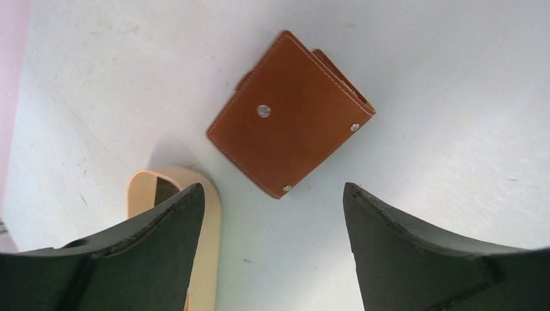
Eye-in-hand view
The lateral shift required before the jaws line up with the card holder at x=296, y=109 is 0.016m to the right.
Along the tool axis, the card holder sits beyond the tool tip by 0.070m.
